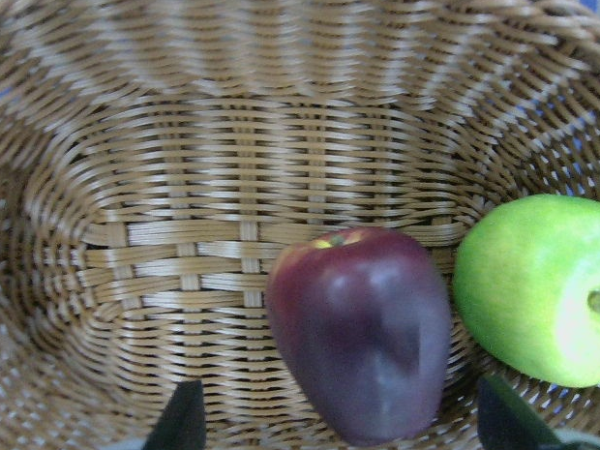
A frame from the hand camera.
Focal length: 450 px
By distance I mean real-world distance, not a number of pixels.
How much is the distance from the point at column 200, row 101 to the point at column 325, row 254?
10.1 centimetres
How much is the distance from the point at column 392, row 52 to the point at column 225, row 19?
7.1 centimetres
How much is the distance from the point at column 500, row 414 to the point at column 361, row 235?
7.9 centimetres
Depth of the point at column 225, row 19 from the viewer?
17.5 centimetres
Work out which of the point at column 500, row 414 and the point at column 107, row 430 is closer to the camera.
The point at column 500, row 414
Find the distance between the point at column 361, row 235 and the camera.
17.8 centimetres
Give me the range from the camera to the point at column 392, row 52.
19.2 centimetres
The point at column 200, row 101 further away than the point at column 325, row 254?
Yes
